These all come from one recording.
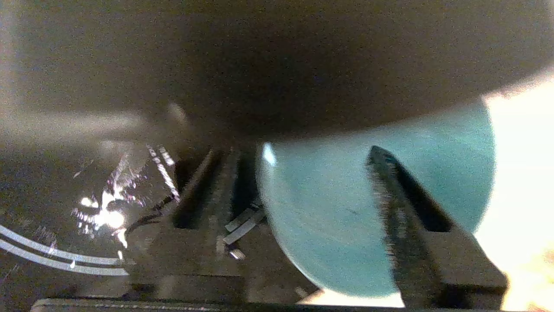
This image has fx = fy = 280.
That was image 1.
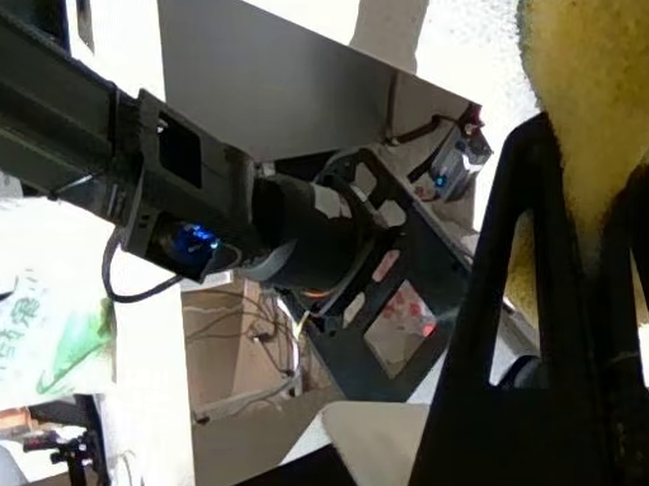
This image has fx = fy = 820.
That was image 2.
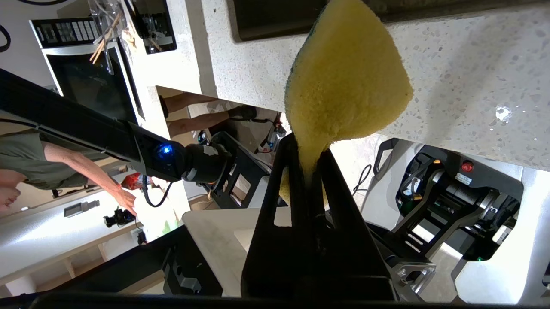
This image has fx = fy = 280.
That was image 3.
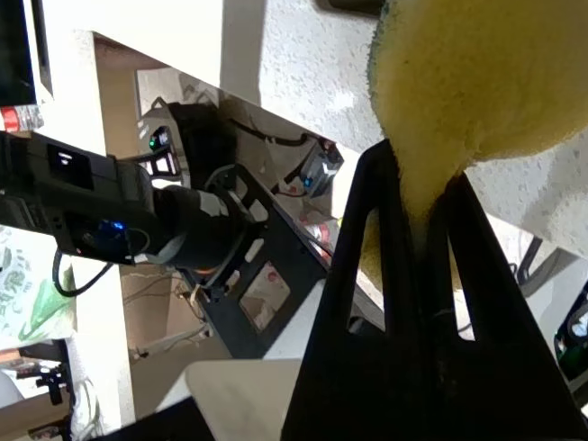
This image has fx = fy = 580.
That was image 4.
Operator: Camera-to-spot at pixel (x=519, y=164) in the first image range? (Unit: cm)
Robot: 22.1 cm.
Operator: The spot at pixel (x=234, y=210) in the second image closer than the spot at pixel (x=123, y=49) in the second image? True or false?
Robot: True.
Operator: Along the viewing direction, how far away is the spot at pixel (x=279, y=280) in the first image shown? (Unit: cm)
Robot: 18.9 cm.
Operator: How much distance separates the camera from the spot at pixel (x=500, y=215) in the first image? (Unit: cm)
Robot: 22.3 cm.
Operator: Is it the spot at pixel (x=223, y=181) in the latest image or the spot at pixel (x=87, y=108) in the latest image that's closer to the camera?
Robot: The spot at pixel (x=223, y=181) in the latest image.
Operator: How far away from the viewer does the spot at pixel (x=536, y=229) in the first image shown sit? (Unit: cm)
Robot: 21.8 cm.
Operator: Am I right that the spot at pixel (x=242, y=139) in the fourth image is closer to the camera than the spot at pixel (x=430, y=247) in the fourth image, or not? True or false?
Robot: False.
